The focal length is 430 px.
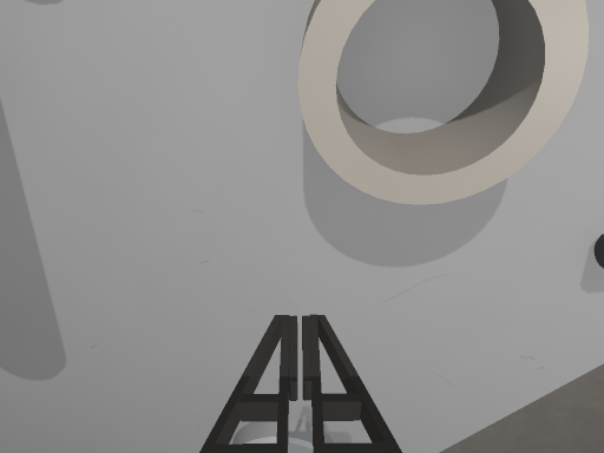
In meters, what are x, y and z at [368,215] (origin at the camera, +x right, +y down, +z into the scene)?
(0.039, -0.006, 0.251)

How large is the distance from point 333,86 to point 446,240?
13.4 centimetres

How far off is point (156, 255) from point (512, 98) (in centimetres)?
21.4

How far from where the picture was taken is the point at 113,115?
0.733 feet

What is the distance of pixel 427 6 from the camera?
19.1 cm

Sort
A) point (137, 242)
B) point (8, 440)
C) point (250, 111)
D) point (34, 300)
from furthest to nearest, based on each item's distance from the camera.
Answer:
point (8, 440) → point (34, 300) → point (137, 242) → point (250, 111)

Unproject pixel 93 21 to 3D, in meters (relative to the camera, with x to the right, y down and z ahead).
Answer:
(-0.096, -0.094, 0.199)

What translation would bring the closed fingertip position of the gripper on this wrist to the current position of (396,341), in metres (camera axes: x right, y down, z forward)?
(0.068, 0.059, 0.206)

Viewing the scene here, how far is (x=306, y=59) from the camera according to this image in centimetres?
15.9

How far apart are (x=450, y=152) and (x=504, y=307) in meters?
0.142

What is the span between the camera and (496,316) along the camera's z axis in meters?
0.290

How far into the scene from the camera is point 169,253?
271 millimetres

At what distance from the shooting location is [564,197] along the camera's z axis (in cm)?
24.0

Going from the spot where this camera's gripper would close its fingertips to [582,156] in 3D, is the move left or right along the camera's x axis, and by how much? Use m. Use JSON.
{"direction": "right", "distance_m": 0.147}

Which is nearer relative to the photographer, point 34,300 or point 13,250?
point 13,250

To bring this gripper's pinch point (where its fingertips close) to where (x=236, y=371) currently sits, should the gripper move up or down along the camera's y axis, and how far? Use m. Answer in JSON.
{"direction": "down", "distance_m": 0.088}

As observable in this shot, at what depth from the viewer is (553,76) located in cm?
15.9

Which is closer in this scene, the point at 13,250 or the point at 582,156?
the point at 582,156

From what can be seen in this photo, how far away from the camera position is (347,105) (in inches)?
8.43

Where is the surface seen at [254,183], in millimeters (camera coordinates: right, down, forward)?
(-27, -24, 242)

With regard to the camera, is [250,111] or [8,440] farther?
[8,440]

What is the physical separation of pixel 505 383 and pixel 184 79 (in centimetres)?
30.7

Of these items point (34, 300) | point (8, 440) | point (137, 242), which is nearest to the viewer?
point (137, 242)

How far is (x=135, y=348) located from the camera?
321 millimetres

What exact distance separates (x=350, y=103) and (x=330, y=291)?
12.5cm

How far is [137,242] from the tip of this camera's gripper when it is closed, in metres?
0.196

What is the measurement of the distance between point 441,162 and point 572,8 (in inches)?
2.75
